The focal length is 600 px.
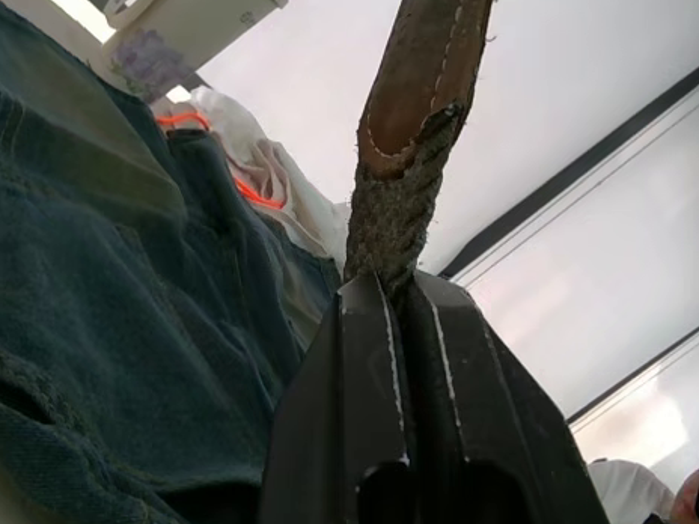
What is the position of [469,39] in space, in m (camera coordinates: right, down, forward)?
(0.019, -0.036, 0.094)

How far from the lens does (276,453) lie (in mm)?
63

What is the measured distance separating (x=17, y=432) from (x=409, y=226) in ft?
0.454

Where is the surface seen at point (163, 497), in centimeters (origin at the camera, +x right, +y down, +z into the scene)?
(-6.3, 8.0, 20.1)

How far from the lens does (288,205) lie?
70.1 cm

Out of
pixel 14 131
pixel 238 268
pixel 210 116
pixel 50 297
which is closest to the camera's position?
pixel 50 297

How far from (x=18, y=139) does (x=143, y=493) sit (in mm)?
192

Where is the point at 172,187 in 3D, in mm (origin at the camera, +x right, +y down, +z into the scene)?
(-118, -50, 392)

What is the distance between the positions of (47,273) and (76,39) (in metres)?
0.340

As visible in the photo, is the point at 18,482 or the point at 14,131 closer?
the point at 18,482

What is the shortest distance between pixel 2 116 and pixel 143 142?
141mm

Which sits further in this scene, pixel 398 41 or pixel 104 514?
pixel 104 514

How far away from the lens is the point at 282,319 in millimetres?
396

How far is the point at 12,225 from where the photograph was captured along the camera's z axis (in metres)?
0.237

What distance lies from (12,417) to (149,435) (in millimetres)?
59

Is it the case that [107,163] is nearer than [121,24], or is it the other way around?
[107,163]

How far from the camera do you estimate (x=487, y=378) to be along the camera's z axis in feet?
0.222

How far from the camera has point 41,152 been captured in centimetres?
29.7

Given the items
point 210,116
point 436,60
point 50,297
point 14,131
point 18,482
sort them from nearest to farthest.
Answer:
point 436,60, point 18,482, point 50,297, point 14,131, point 210,116

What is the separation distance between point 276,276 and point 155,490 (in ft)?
0.770

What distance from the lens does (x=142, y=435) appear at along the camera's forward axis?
0.701 feet

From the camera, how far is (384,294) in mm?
85

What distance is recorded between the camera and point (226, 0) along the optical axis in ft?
1.620
